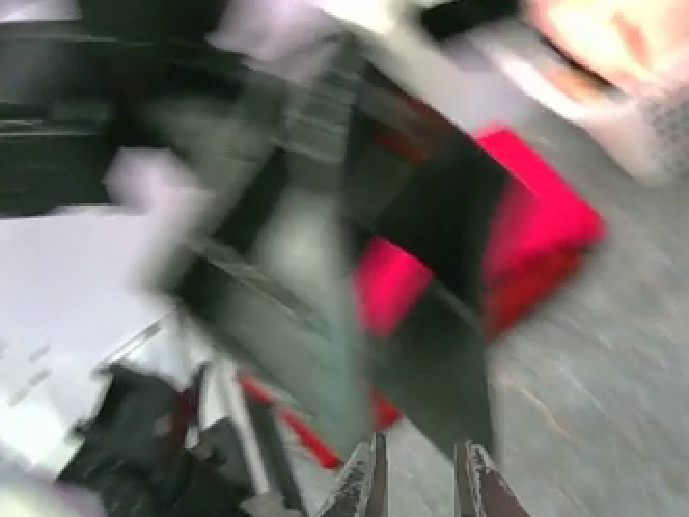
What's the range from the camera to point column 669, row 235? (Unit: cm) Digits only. 57.0
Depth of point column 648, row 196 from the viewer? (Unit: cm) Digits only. 61.0
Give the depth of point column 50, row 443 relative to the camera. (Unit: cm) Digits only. 49.3
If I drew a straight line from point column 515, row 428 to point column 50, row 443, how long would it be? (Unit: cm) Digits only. 28.9
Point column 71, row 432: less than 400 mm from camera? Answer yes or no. no
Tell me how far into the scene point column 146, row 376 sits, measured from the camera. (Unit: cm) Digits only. 54.4
